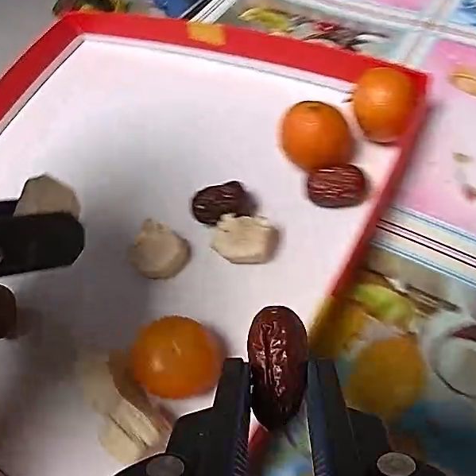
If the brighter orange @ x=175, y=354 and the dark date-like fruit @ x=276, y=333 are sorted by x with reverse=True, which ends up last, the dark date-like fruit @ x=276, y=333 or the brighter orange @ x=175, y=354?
The brighter orange.

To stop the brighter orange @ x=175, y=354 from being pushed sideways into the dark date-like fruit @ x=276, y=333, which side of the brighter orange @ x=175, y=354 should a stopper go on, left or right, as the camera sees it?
Right.

